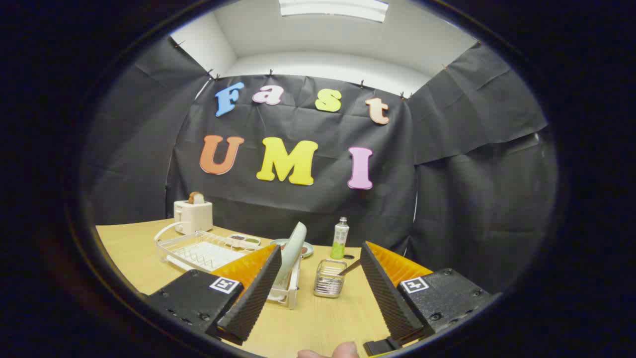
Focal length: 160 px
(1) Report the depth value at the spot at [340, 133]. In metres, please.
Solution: 1.054 metres.
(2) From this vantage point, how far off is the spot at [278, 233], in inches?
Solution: 35.1 inches.
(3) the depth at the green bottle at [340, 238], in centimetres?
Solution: 62.1 centimetres.
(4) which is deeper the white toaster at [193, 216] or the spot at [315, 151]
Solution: The spot at [315, 151].
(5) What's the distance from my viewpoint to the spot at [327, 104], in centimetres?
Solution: 108.8 centimetres.
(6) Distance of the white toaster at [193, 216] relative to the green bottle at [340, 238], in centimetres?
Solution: 65.9 centimetres.
